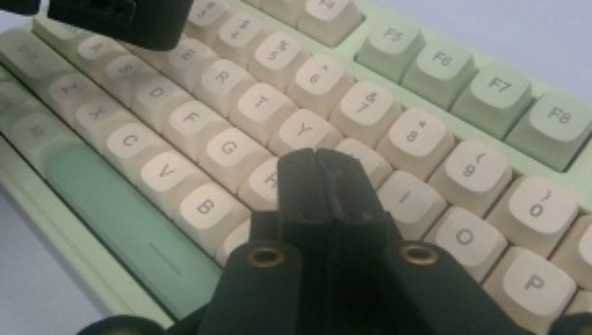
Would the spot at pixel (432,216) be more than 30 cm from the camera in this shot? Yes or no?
No
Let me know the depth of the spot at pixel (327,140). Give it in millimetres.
Around 138 mm
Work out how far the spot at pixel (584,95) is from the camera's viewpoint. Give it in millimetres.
Around 183 mm
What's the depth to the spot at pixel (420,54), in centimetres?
Around 14.6 cm
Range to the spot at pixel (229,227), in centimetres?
Around 12.5 cm
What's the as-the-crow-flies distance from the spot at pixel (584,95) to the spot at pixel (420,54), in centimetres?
Around 8.5 cm
